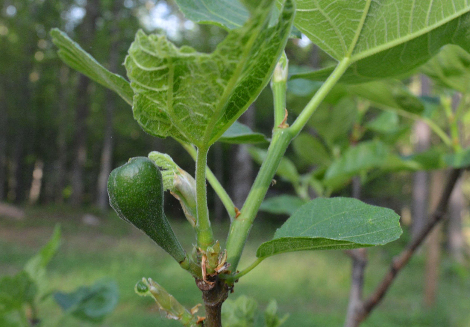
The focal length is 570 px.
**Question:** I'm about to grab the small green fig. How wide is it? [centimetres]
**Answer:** 1.8 cm.

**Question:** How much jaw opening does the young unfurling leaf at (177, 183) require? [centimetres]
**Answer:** 1.2 cm.

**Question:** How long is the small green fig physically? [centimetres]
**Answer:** 4.0 cm.

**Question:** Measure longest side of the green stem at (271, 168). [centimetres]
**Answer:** 9.3 cm.

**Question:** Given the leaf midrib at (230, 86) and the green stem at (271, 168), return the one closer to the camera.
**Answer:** The leaf midrib.

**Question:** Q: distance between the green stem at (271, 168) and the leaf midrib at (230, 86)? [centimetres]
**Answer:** 5.0 cm.

